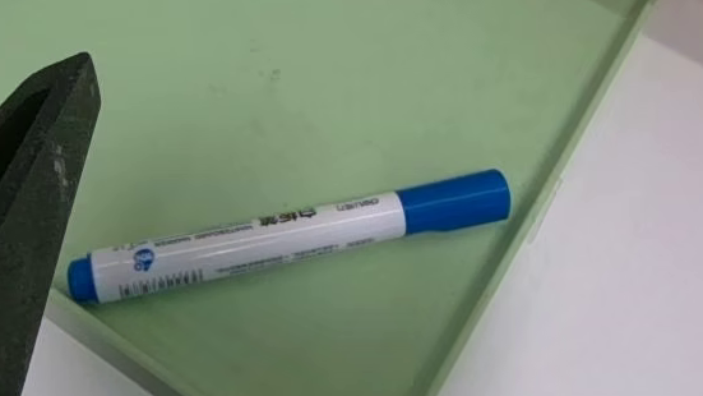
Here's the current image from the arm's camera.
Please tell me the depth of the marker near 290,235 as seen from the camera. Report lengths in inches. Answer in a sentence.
The camera is separated from the marker near 290,235 by 10.5 inches.
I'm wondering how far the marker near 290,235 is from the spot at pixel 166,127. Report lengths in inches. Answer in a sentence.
From the spot at pixel 166,127 to the marker near 290,235 it is 2.6 inches.
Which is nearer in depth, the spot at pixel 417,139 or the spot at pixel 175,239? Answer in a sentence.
From the camera's viewpoint, the closer of the spot at pixel 417,139 and the spot at pixel 175,239 is the spot at pixel 175,239.
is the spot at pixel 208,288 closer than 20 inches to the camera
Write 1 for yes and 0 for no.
1
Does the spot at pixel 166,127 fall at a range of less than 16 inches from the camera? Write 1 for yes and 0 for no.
1
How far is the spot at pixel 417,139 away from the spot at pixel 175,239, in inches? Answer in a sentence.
As the crow flies, the spot at pixel 417,139 to the spot at pixel 175,239 is 3.8 inches.
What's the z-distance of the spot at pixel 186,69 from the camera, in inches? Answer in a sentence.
Relative to the camera, the spot at pixel 186,69 sits at a depth of 12.1 inches.
